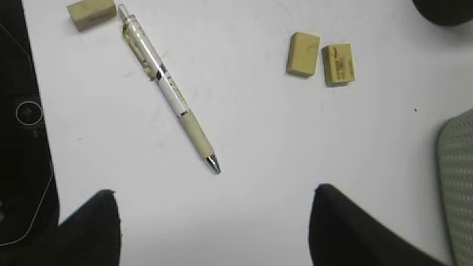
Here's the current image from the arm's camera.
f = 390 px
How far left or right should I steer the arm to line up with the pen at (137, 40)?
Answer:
Left by 2.2 in
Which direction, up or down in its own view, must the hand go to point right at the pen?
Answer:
Up
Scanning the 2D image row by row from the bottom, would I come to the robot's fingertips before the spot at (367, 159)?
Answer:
Yes
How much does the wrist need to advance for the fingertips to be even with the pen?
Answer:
About 7.9 in
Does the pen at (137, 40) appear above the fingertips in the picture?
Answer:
Yes
